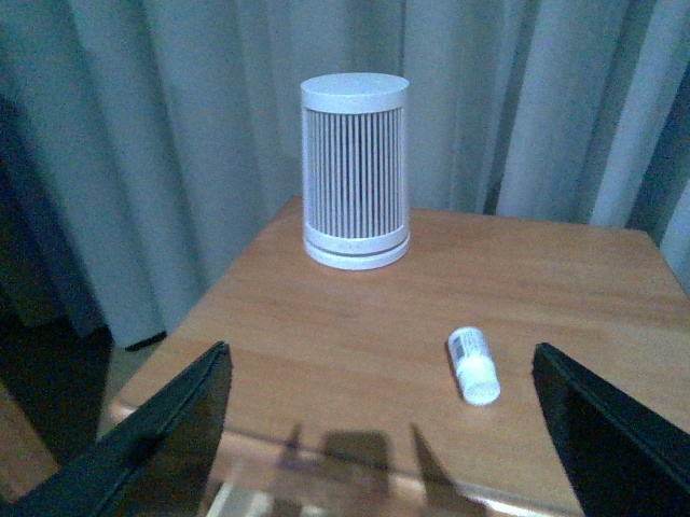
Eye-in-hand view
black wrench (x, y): not in frame
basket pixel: no basket in this image
white ribbed cylinder (x, y): (x=355, y=168)
